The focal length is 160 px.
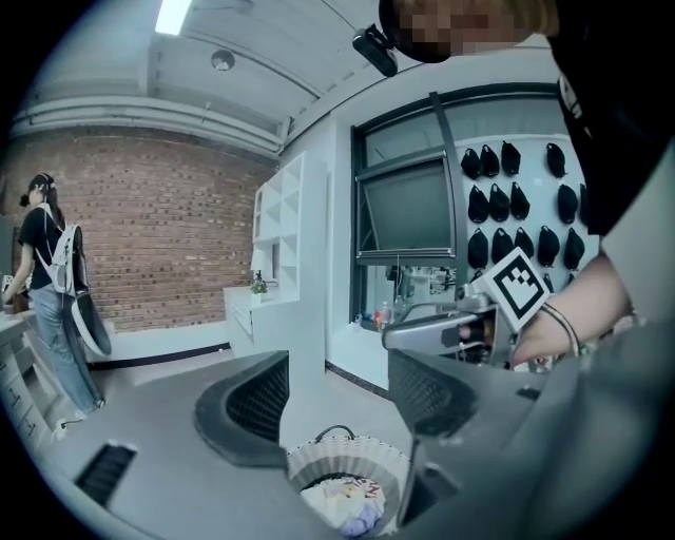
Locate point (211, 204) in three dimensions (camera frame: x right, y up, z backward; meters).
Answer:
(-1.457, 0.762, -1.429)

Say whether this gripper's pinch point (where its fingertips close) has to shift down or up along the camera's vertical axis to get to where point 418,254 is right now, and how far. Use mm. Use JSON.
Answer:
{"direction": "up", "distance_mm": 180}

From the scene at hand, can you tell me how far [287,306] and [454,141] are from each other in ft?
6.01

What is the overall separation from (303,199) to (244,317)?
92.1 cm

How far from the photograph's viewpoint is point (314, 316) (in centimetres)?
123.1

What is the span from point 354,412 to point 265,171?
2.82m

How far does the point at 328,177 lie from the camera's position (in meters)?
1.34

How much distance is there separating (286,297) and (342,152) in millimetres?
1465

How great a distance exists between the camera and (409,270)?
1397 millimetres

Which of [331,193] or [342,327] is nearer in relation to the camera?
[331,193]

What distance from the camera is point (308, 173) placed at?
111.1 centimetres

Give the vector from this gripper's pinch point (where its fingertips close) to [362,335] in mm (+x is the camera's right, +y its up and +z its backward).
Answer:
(191, -537, -1274)

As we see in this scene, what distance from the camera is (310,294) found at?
1.19 meters

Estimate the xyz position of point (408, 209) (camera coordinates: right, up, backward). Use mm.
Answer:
(626, 570, -1340)

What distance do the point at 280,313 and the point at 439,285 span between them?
4.101 ft

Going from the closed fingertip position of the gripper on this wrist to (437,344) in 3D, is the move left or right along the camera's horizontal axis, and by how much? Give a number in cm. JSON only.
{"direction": "right", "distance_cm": 8.8}

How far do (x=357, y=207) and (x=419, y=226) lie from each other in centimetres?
61.0

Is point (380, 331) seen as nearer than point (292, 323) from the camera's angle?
No

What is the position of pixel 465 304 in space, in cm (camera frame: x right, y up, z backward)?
(15.5, -4.1, -16.5)

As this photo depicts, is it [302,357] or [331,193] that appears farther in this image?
[331,193]

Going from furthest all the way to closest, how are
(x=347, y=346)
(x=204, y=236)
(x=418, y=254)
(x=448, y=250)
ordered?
(x=204, y=236)
(x=347, y=346)
(x=418, y=254)
(x=448, y=250)

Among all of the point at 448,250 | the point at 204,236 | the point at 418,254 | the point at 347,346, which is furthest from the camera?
the point at 204,236

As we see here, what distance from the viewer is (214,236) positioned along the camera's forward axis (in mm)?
1497

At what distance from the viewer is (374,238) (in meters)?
1.68

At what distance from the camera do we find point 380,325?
130.9 centimetres

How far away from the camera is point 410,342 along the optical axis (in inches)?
5.85

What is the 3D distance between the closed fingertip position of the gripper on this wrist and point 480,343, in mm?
139
